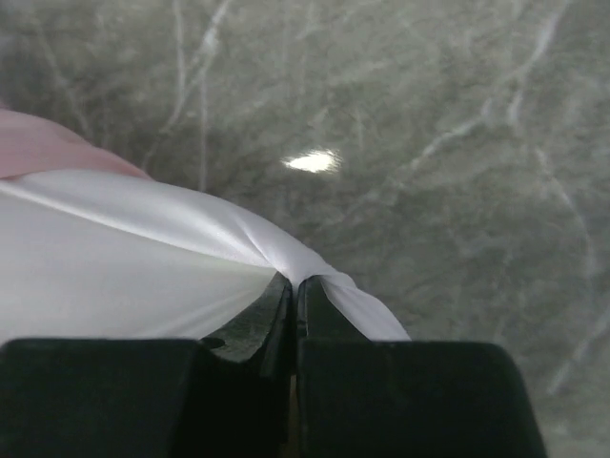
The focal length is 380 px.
From the viewpoint of this shot, is the point at <152, 230> under 30 centimetres away?
Yes
How far off is the point at <131, 100> from the point at <144, 226>, in centimeters? Spell it out.
Fifteen centimetres
From this vantage point, how far off is the point at <58, 317>, in centimeters? Spell it out.
Twenty-two centimetres
For the point at <293, 80> and the point at <131, 100>, whose distance to the camera is larger?
The point at <131, 100>
Report the depth value at the point at <144, 226>. Use centimeters. Spell it out.
Twenty-one centimetres
Compute the depth of the point at <474, 322> in camera coordinates. Use centimeters. Spell it out.
Twenty-five centimetres
